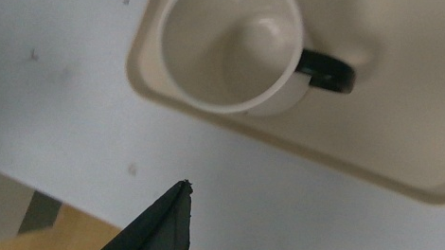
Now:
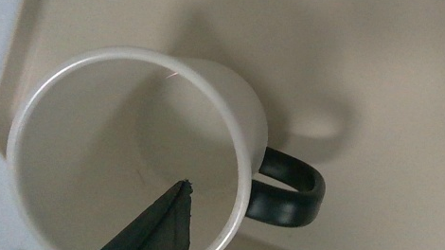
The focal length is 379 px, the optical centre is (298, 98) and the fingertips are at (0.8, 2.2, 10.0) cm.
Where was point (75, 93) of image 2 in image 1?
[196, 4]
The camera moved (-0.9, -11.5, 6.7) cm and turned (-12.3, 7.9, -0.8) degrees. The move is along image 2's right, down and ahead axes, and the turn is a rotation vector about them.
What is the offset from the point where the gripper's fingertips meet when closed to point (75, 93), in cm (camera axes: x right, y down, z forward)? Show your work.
In image 1: (196, 4)
Lens distortion: small
With the camera's turn undone = (196, 4) rotated by (12.3, -7.9, 0.8) degrees = (128, -99)
Shift in y = -99 − 93 = -192 px
Pixels from centre = -99 − 98 = -197 px
Depth = (focal length × move down − pixels from centre × move ahead) ÷ shift = (379 × (-11.5) − (-197) × 6.7) ÷ (-192) = (-4358.5 − (-1319.9)) ÷ (-192) = -3038.6 ÷ (-192) = 15.8 cm
Right of the camera = (x − centre x) × depth ÷ focal length = (75 − 298) × 15.8 ÷ 379 = -9.3 cm
Down from the camera = (y − centre y) × depth ÷ focal length = (93 − 98) × 15.8 ÷ 379 = -0.2 cm
From the fingertips = (right, down, depth) − fingertips = (-9.3, -0.2, 15.8) − (0.8, 2.2, 10.0) = (-10.1, -2.4, 5.8) cm
Would the fingertips close on that exact spot? no
